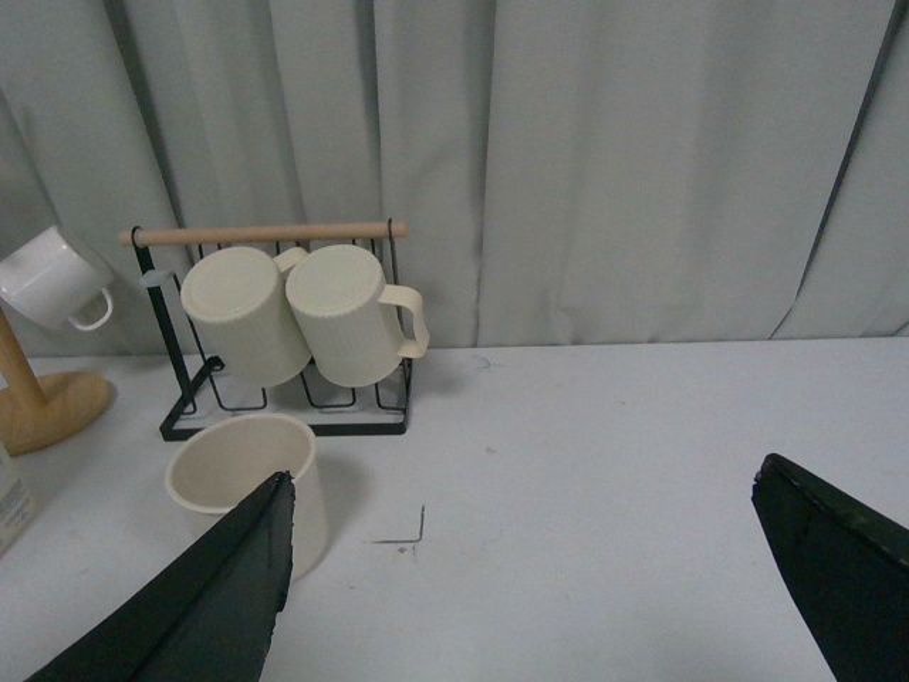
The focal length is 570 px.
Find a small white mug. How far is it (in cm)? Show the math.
Pixel: (49, 283)
Edge pixels: (31, 320), (82, 257)
Size in the image = sqrt((82 - 31)^2 + (320 - 257)^2) = 81 px
Actual size ≈ 6.8 cm
Distance from the camera = focal length * actual size / size in the image = 570 * 6.8 / 81 = 47.9 cm
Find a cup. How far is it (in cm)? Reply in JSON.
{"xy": [345, 306], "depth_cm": 41.9}
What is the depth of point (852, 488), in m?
0.453
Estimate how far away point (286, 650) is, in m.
0.344
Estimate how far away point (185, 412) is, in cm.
53.4
